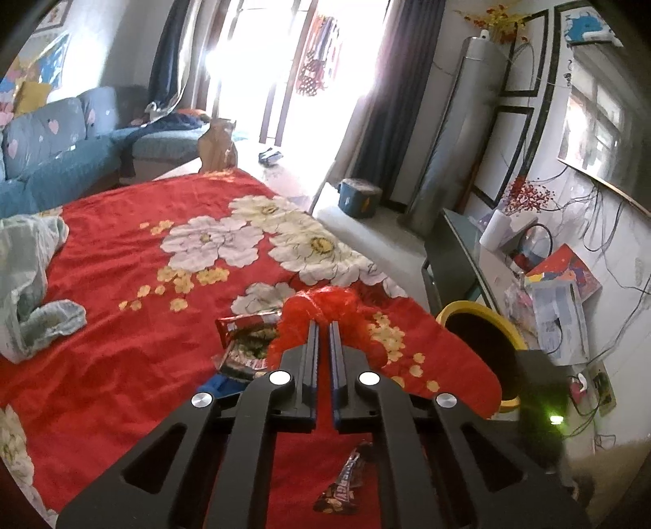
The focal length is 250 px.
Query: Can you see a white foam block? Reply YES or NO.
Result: NO
Query: Work out how far the spot at x=386, y=343 is from the camera's viewpoint. Answer in cm. Just the number.
Result: 28.8
Query: I need to know if the spot at x=330, y=213 is closer than 430 cm to the camera. Reply YES or NO.
Result: YES
Query: Is a crumpled red plastic bag in the frame? Reply YES or NO.
Result: YES
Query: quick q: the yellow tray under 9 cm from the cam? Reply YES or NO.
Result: not visible
Query: At which pixel can you see the yellow-rimmed bin, and how far away, in cm?
Result: x=484, y=342, 50.1 cm
Query: Locate the cluttered side shelf and estimate the distance from the camera (cm).
Result: x=460, y=244, 103.9 cm
Query: Where in the image can you see a red floral cloth?
Result: x=134, y=252
